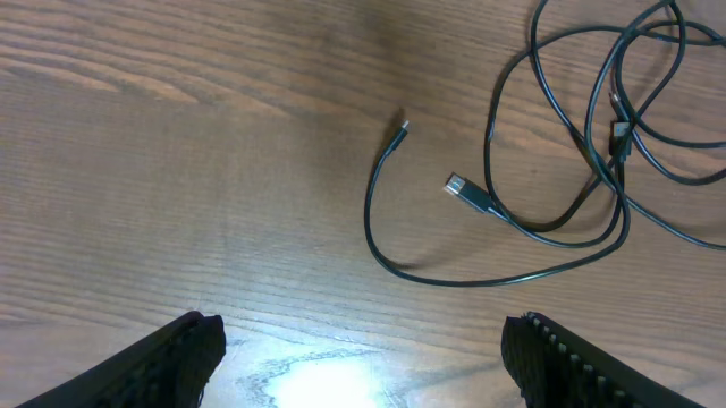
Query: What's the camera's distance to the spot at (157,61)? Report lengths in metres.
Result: 0.292 m
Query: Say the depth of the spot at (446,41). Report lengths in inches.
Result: 12.6 in
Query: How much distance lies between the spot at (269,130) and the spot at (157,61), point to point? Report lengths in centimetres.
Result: 10.4 cm
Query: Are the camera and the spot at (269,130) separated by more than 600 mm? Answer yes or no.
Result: no
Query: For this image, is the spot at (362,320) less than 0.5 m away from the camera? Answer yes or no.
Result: yes
